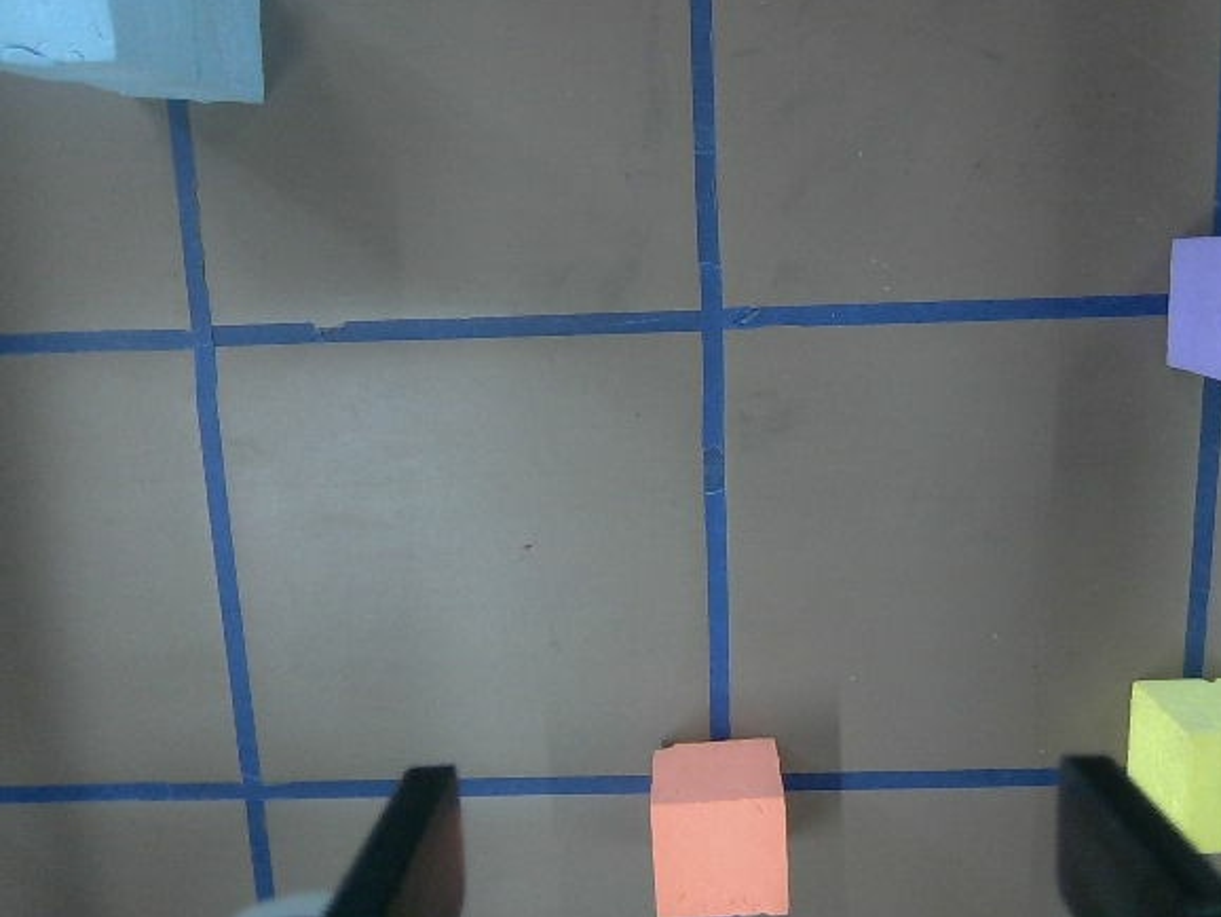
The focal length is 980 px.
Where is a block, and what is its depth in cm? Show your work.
Location: (721, 820)
Opposite edges: (654, 832), (785, 826)
Apparent size = sqrt((785 - 654)^2 + (832 - 826)^2) = 131 px
Actual size ≈ 5.9 cm
Depth = focal length * actual size / apparent size = 980 * 5.9 / 131 = 44.1 cm
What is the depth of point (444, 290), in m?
0.47
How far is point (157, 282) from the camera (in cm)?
46.7
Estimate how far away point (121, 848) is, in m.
0.52
